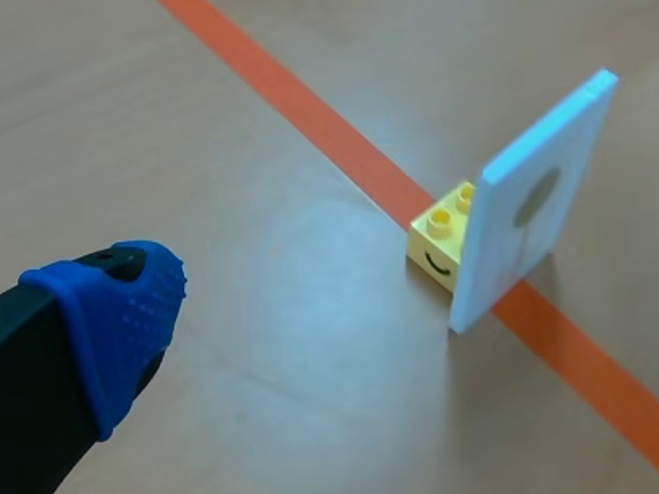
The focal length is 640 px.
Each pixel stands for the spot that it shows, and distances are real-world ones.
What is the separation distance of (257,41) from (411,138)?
0.306 ft

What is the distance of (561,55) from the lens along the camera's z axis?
304 mm

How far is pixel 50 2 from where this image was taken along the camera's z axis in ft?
1.06

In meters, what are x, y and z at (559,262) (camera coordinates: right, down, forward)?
(0.088, 0.006, 0.237)

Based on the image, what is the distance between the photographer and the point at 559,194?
0.20 metres

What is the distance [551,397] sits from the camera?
0.682 ft

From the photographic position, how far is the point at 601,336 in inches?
8.67

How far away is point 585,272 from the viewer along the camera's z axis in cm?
23.5

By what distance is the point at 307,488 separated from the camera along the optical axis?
19.4 cm

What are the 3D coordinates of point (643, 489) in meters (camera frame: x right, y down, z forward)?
(0.098, 0.076, 0.191)

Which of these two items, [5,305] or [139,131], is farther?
[139,131]

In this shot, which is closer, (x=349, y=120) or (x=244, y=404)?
(x=244, y=404)

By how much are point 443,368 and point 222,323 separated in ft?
0.26

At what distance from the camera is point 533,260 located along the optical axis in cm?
23.0

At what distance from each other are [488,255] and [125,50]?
0.676 ft

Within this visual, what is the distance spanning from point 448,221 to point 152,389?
11.4cm
